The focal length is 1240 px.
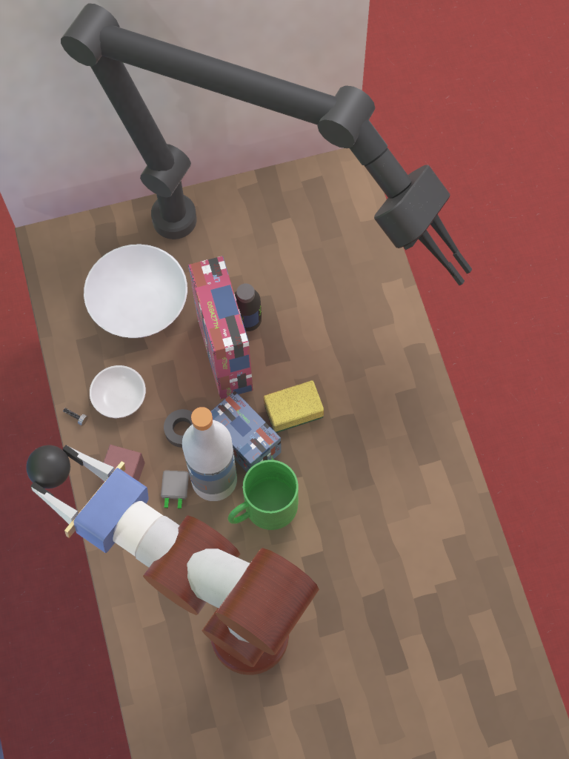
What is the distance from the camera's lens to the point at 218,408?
2031 mm

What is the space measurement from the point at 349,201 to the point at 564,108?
108.6 cm

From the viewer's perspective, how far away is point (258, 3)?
1.977m

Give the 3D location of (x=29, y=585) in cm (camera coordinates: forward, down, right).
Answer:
(266.6, 44.3, -54.8)

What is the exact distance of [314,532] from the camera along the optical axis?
6.662 feet

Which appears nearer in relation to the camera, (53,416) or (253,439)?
(253,439)

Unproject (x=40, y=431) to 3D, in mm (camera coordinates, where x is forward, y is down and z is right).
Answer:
(2797, 118, -550)

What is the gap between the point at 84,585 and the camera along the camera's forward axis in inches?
104.95

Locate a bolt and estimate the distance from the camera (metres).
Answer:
(79, 418), 2.088 metres

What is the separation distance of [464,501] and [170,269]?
646 mm

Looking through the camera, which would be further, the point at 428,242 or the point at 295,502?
the point at 295,502

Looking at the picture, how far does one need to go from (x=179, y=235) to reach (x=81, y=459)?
587 millimetres

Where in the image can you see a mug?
(268,496)

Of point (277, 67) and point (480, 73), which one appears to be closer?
point (277, 67)

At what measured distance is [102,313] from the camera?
7.081 ft

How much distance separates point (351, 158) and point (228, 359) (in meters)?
0.538

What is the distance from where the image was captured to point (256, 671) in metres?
1.922

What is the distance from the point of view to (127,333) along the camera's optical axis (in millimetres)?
2137

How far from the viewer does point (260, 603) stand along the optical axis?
156.1 centimetres
